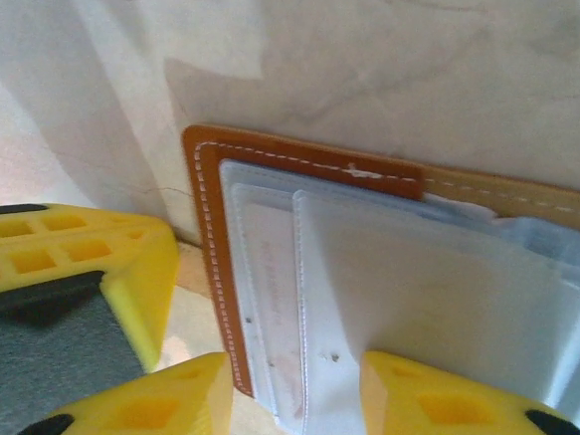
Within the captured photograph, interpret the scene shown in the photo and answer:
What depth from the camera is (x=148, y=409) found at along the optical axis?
71 mm

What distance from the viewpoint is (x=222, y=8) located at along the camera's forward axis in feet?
0.26

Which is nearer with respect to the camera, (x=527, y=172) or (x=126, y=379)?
(x=527, y=172)

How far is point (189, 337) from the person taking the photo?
156 mm

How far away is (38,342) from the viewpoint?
0.257 feet

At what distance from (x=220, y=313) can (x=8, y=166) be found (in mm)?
120

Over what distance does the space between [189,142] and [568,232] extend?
0.263 feet

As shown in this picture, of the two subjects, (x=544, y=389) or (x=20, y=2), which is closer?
(x=544, y=389)

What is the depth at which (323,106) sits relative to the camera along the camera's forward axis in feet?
0.25

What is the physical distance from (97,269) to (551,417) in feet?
0.30

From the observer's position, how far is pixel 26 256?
0.296ft

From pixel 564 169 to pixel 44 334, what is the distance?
10.0cm

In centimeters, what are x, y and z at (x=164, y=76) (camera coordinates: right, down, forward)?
(-3.0, -3.4, 9.5)

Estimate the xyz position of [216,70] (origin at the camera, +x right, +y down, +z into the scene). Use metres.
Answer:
(-0.016, -0.032, 0.086)

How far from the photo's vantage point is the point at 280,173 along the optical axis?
83mm

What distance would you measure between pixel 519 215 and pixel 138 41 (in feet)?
0.30

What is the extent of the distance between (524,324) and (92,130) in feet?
0.41

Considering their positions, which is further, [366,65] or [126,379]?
[126,379]

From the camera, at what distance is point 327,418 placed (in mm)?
113

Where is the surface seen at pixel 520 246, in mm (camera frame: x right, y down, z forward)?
(38, 5, 63)

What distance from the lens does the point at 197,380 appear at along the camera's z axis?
7.4 cm
